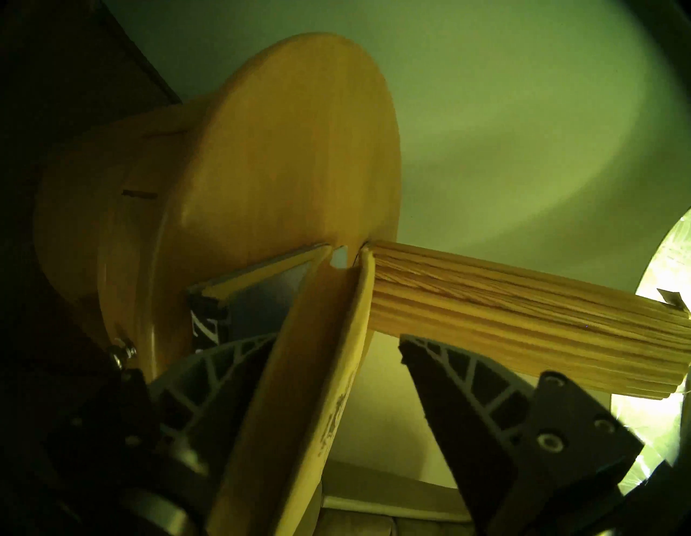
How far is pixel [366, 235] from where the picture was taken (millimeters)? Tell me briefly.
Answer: Looking through the camera, pixel [366, 235] is about 338 millimeters away.
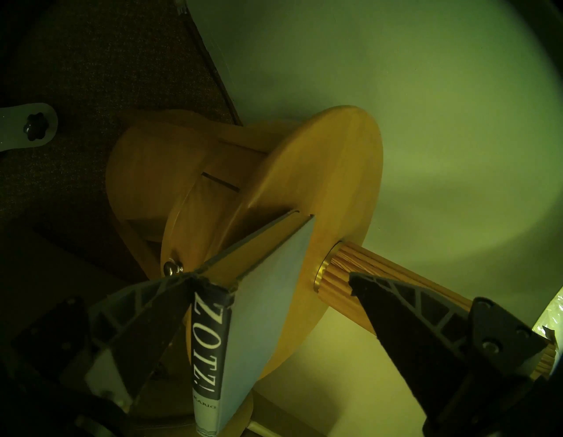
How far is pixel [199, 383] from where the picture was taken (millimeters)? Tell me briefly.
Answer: Looking through the camera, pixel [199, 383] is about 97 millimeters away.
